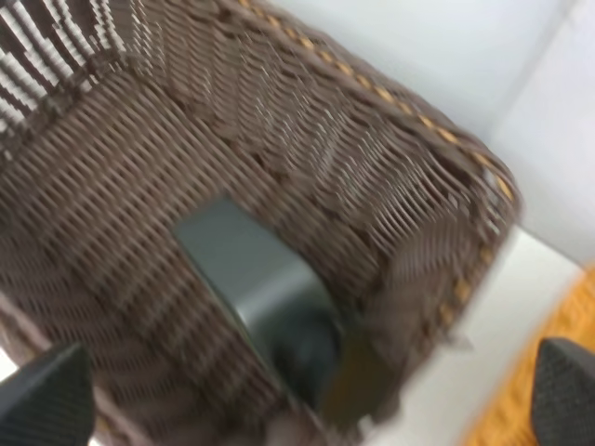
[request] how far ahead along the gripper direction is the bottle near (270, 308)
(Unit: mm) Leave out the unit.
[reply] 90
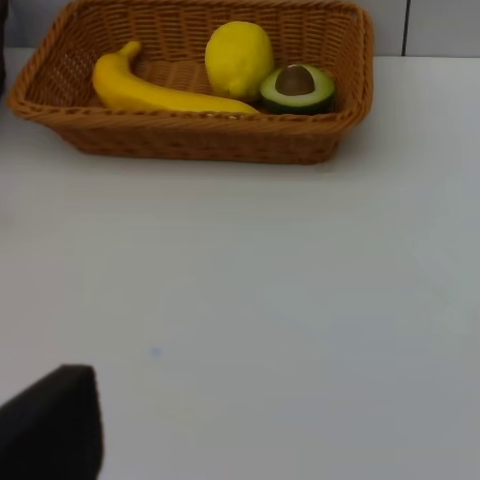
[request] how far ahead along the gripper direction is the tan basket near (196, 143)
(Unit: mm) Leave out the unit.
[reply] 414
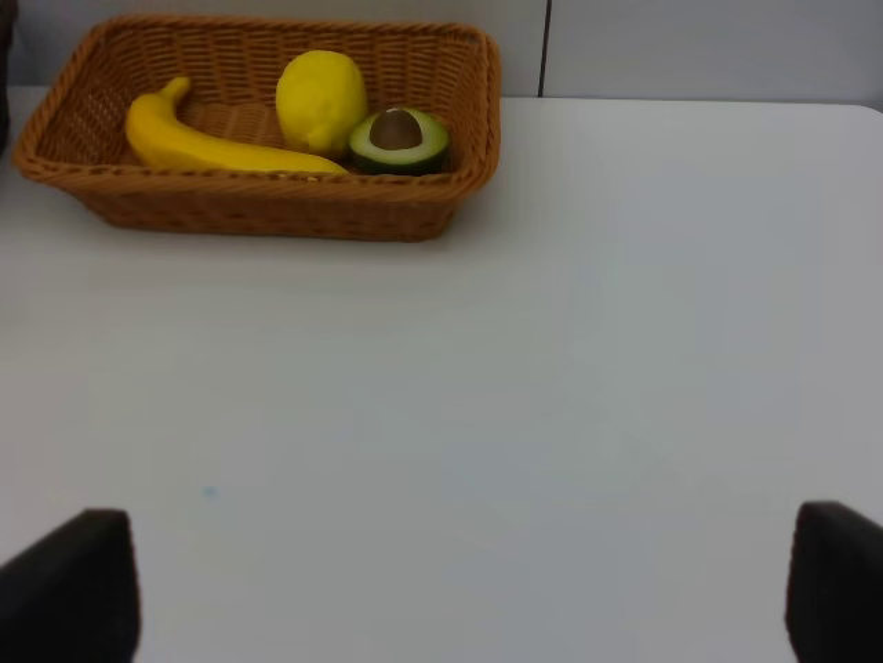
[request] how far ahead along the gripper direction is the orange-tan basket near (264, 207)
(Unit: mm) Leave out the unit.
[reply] 408
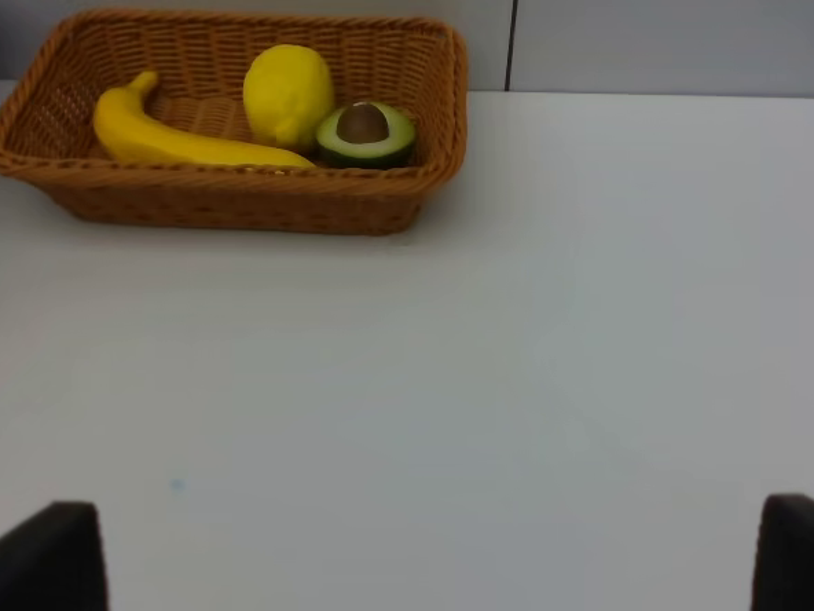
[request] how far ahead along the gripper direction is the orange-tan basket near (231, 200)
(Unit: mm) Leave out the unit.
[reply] 407
